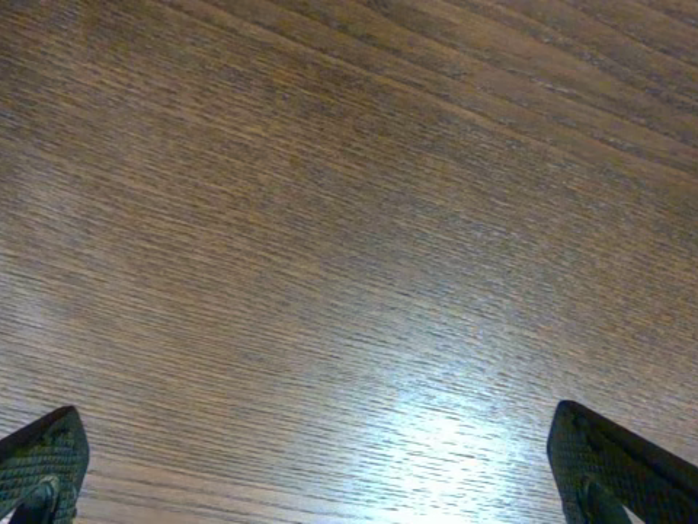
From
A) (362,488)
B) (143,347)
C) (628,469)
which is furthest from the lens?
(362,488)

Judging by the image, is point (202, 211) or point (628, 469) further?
point (202, 211)

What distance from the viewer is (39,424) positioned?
79 mm

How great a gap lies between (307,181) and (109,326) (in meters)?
0.074

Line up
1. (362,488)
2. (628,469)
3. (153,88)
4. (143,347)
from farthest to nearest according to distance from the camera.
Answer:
(362,488) → (143,347) → (153,88) → (628,469)

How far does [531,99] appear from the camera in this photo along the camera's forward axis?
0.418 feet

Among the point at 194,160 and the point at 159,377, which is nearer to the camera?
the point at 194,160

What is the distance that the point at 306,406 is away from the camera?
0.154m

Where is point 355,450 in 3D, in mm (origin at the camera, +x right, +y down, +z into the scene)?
(2, 65, 162)

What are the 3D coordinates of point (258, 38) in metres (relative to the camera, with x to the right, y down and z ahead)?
(-0.023, -0.056, 0.116)

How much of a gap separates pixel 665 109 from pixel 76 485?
16.8 cm

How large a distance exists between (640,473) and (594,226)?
86 millimetres

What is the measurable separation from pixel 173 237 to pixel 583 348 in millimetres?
132

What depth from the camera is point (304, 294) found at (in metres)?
0.140

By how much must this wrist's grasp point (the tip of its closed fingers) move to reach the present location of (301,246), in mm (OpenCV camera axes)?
(-7, -38, 40)

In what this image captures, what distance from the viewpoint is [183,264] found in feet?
0.439

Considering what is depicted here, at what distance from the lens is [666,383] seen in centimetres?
16.3

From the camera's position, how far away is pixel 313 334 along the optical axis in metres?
0.145

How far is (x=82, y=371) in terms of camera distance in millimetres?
143

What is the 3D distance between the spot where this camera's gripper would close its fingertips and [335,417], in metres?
0.064

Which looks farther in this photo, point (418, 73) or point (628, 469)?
point (418, 73)

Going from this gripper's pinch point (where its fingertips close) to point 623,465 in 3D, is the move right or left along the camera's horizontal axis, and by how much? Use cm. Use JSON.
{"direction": "right", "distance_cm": 5.0}

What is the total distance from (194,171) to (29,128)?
0.043 meters

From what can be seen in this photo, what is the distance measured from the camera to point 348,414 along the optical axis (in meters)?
0.156

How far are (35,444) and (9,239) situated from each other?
77 millimetres

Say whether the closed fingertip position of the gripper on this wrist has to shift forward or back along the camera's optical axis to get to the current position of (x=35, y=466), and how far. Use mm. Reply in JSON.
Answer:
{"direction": "back", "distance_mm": 20}

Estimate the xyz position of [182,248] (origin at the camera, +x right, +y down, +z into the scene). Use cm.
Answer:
(-4.8, -0.4, 13.2)
